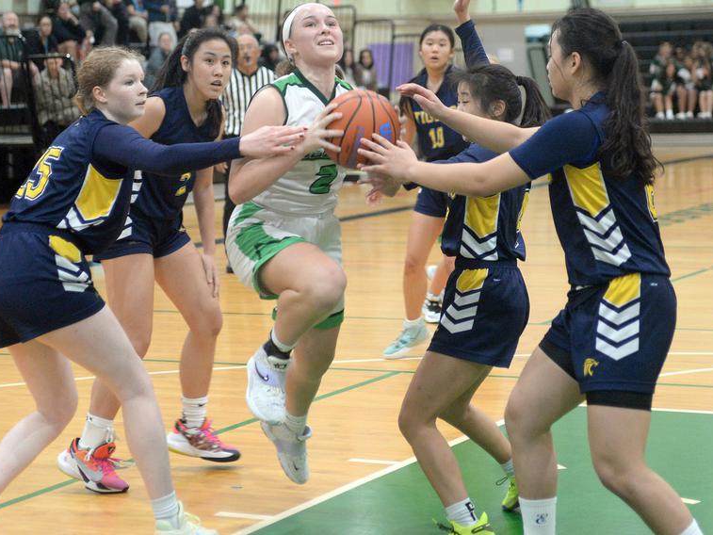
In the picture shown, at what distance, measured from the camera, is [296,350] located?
4.35m

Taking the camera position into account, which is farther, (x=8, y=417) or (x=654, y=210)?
(x=8, y=417)

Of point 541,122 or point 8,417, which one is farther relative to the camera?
point 8,417

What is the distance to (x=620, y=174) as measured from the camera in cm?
319

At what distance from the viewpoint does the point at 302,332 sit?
4082 millimetres

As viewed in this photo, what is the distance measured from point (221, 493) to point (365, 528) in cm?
72

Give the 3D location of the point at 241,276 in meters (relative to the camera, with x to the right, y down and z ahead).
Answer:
(-0.42, 0.03, 4.28)

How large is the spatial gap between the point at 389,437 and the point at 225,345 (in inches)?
91.7

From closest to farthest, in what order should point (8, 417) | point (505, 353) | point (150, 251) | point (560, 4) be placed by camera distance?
point (505, 353), point (150, 251), point (8, 417), point (560, 4)

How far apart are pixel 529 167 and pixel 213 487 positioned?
6.75ft

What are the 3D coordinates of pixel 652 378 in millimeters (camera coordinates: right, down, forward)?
(798, 299, 3172)

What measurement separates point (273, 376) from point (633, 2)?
894 inches

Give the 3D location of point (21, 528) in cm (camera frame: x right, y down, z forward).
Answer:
(-117, 91, 409)

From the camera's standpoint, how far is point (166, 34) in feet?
54.0

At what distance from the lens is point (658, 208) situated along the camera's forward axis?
13751 millimetres

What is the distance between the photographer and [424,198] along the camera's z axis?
7024 millimetres

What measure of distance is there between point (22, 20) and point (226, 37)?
1310 cm

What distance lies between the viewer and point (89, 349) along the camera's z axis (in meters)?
3.62

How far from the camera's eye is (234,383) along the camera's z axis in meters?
6.25

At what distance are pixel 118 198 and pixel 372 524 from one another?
141 cm

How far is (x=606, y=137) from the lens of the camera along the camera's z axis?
3190 millimetres

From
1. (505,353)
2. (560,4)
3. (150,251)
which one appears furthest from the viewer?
(560,4)
